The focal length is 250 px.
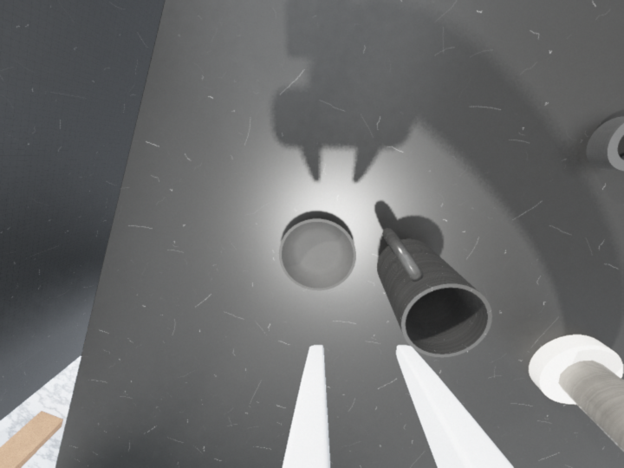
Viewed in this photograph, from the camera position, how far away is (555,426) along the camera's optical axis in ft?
1.129

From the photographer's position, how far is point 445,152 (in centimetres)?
24.6

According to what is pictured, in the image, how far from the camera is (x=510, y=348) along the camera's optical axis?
31.0cm

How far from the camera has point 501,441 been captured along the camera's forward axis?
0.359 metres

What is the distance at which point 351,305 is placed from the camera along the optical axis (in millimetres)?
306

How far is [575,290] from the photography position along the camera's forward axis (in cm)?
28.1

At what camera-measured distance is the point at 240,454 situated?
0.404 metres

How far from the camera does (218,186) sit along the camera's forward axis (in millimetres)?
271

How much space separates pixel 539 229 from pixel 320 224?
235 mm

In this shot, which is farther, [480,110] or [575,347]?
[575,347]

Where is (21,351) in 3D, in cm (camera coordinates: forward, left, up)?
(50.7, 60.1, -24.3)

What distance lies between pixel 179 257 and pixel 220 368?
0.173 metres

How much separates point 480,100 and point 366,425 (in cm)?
43.8

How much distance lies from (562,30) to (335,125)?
0.206 m

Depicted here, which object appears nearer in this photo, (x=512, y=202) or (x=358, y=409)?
(x=512, y=202)

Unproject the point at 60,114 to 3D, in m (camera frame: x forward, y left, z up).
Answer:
(0.371, 0.380, 0.180)

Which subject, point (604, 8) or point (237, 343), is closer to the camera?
point (604, 8)
